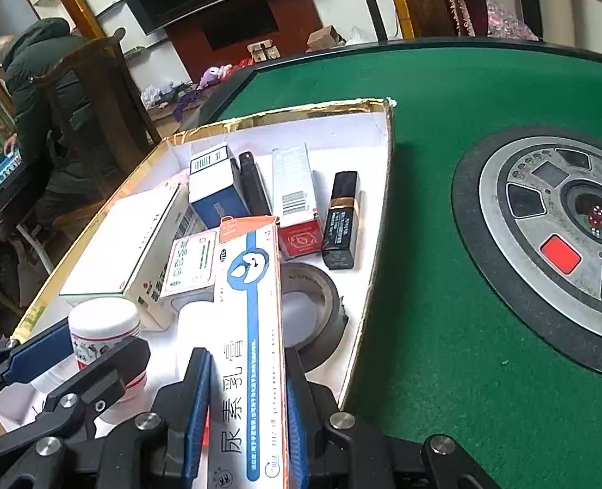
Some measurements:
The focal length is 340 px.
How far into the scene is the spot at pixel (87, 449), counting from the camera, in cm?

roughly 5.9 centimetres

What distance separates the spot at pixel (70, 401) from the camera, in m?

roughly 0.086 metres

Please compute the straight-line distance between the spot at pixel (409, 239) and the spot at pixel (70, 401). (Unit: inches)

roughly 7.5 inches

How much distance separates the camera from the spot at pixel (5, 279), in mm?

roughly 1156 millimetres

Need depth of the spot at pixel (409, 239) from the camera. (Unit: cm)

roughly 19.5 centimetres

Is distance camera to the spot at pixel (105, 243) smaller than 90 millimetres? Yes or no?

no

